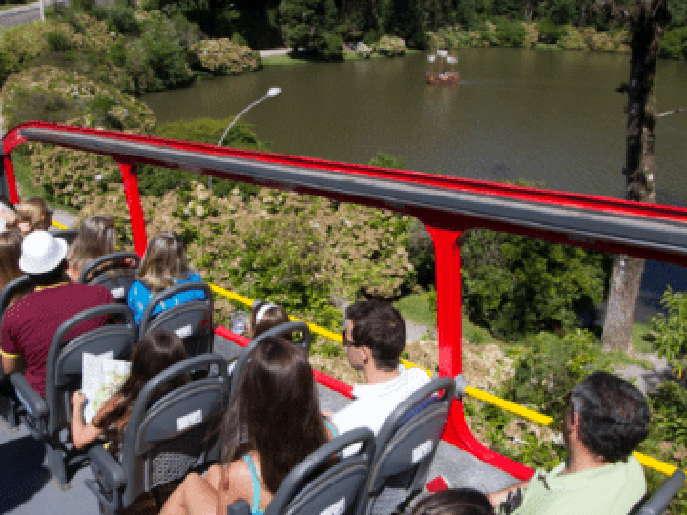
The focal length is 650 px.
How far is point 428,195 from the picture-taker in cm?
235

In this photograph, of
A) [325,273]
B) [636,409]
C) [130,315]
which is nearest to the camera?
[636,409]

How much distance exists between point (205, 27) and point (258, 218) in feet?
123

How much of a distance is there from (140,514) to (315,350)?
144 inches

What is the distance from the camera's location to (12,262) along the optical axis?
330 cm

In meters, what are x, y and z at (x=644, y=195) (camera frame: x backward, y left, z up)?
(-10.76, -5.00, 1.04)

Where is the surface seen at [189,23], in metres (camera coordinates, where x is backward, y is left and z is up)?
(-38.79, 9.30, 14.18)

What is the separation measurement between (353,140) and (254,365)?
25.2 meters

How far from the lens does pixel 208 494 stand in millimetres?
2467

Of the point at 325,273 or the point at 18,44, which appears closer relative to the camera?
the point at 325,273

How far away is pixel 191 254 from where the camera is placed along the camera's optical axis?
7.71 meters

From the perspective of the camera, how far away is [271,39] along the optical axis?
46.8 meters

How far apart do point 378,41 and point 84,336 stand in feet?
163

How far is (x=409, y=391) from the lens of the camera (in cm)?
248

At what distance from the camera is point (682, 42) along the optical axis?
4932 centimetres

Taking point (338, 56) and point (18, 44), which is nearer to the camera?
point (18, 44)

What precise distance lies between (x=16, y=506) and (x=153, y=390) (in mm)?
1415

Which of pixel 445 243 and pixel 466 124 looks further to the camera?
pixel 466 124

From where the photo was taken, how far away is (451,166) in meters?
23.2

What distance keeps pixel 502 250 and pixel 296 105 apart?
21.2 m

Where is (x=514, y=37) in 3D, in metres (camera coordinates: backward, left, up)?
(-57.28, -15.34, 19.81)

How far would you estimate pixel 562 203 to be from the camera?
6.89 ft

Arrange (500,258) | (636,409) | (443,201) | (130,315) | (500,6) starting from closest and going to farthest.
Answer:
(636,409) < (443,201) < (130,315) < (500,258) < (500,6)
